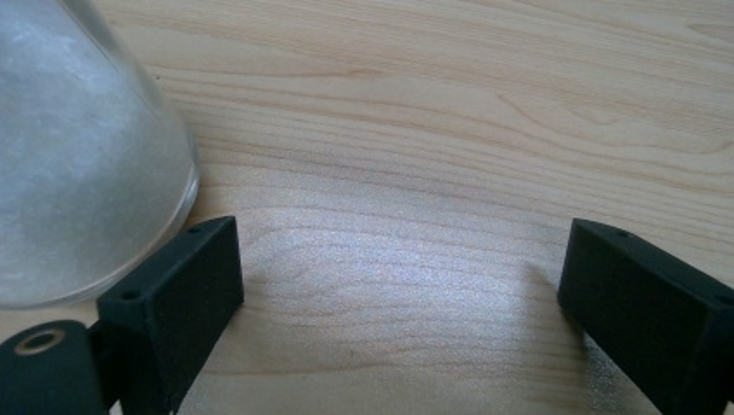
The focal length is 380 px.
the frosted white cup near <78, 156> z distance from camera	0.095 m
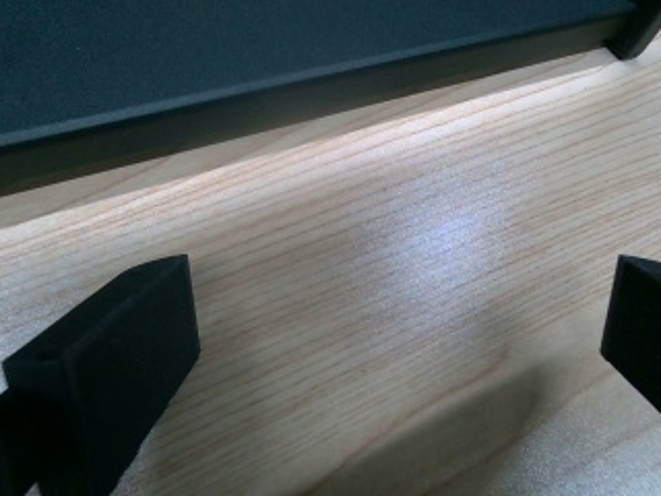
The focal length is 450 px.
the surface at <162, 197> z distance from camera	0.142 m
